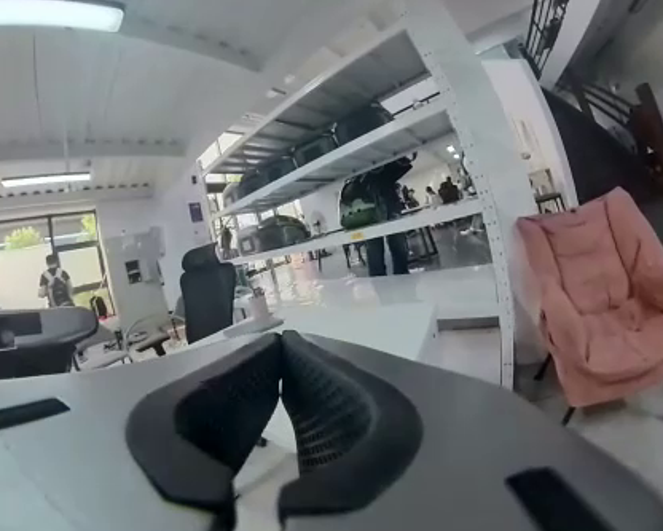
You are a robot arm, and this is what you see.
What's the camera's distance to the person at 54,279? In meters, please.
2.413
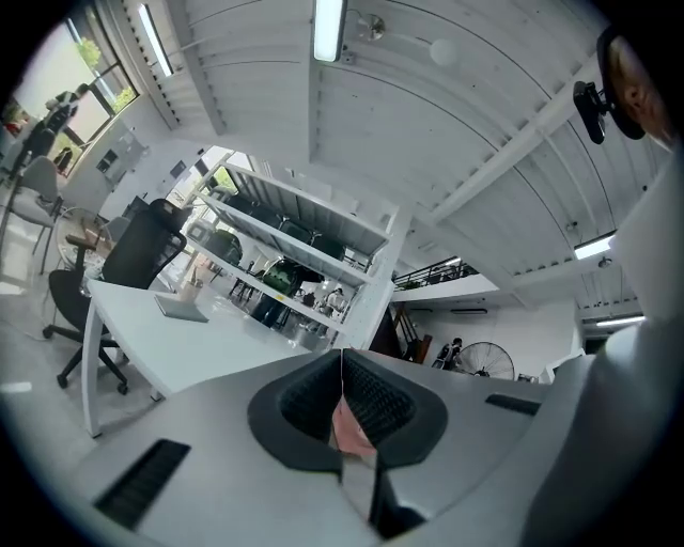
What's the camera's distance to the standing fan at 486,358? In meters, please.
1.602
